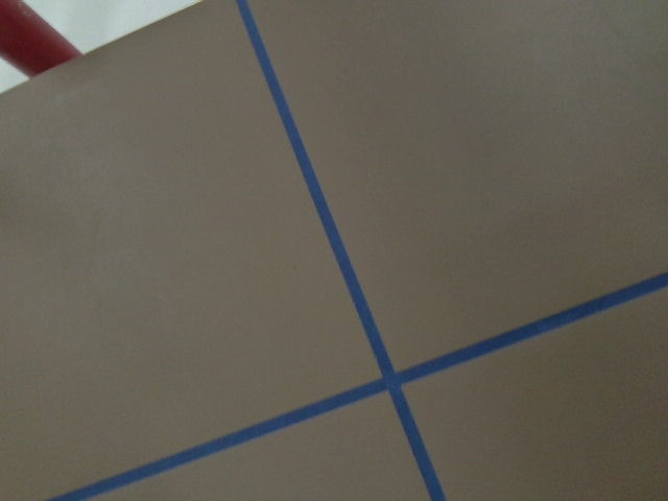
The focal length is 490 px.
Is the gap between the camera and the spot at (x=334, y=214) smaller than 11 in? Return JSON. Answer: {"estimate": false}
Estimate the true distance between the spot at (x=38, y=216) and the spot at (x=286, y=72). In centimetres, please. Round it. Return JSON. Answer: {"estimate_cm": 27}
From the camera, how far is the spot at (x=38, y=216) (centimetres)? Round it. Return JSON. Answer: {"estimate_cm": 45}
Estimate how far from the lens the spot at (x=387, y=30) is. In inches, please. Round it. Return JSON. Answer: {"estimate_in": 17}
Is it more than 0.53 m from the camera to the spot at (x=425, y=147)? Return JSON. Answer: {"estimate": false}
